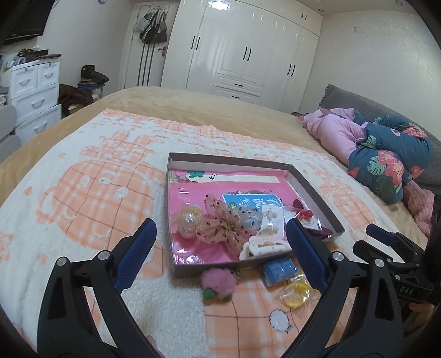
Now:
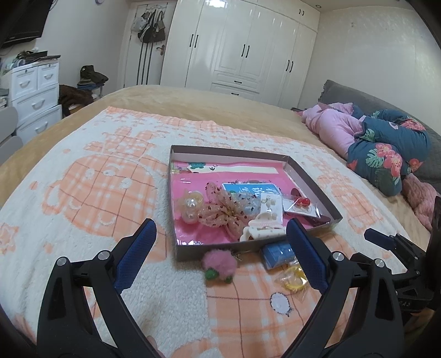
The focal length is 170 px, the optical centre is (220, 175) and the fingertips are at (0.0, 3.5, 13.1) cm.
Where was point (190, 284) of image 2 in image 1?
[187, 303]
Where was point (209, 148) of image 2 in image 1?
[209, 156]
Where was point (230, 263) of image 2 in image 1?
[229, 282]
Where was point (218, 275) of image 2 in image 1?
[217, 295]
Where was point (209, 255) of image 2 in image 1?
[207, 274]
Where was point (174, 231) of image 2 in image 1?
[171, 246]
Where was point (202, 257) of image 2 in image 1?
[201, 275]
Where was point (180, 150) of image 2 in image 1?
[179, 158]
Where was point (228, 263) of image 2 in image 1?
[227, 283]
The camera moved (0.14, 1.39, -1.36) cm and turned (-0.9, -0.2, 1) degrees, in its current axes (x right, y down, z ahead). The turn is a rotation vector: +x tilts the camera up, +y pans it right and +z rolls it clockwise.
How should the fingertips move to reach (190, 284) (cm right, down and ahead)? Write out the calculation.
In image 1: (187, 303)
Lens distortion: too large to triangulate
Estimated depth ≈ 15.6 cm
Right of the camera ≈ -3.3 cm
Down from the camera ≈ 12.0 cm
From the fingertips = (right, down, depth) − fingertips = (-3.3, 12.0, 15.6) − (0.0, 3.5, 13.1) = (-3.3, 8.5, 2.5) cm
Between the fingers? no
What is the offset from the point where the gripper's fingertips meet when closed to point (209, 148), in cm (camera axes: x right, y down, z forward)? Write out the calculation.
In image 1: (209, 156)
Lens distortion: small
Without the rotation = (209, 156) rotated by (0.9, 0.2, -1) degrees = (209, 153)
Shift in y = 153 − 148 = 5 px, too small to triangulate
Estimated depth ≈ 36.0 cm
Right of the camera = (x − centre x) × depth / focal length = (209 − 220) × 36.0 / 170 = -2.3 cm
Down from the camera = (y − centre y) × depth / focal length = (148 − 175) × 36.0 / 170 = -5.7 cm
From the fingertips = (right, down, depth) − fingertips = (-2.3, -5.7, 36.0) − (0.0, 3.5, 13.1) = (-2.3, -9.2, 22.9) cm
Between the fingers? no
